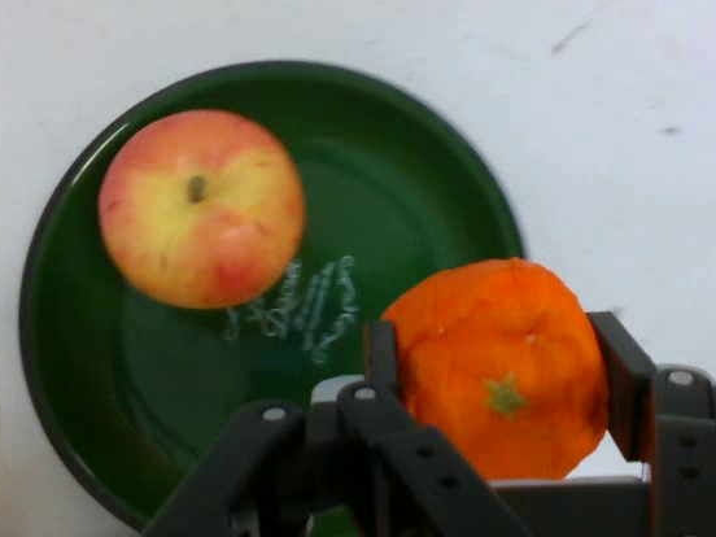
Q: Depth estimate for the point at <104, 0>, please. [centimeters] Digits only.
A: 40.6
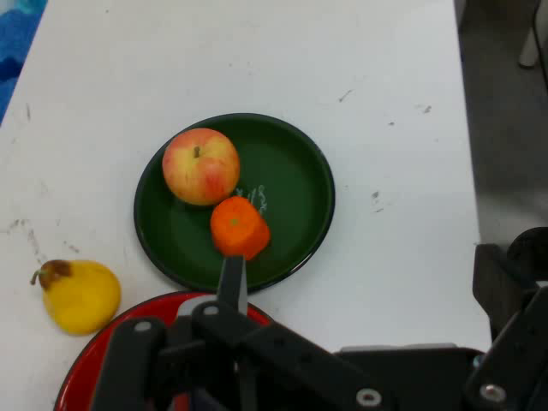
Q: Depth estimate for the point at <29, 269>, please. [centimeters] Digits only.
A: 58.1
